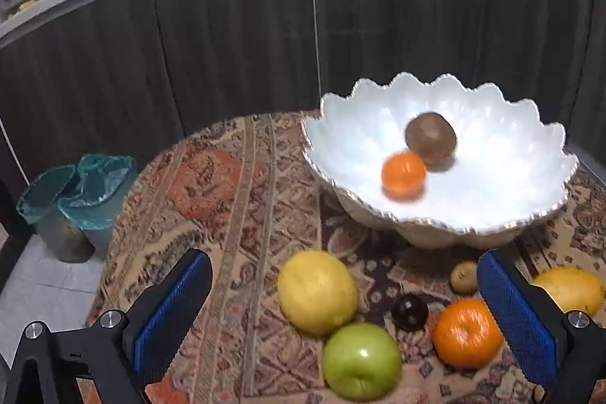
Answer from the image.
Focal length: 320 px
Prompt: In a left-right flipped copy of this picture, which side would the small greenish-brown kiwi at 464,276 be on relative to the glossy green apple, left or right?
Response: left

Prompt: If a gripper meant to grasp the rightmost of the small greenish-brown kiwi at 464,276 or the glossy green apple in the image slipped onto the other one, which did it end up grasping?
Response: the glossy green apple

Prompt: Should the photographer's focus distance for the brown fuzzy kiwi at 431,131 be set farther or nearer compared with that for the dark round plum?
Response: farther

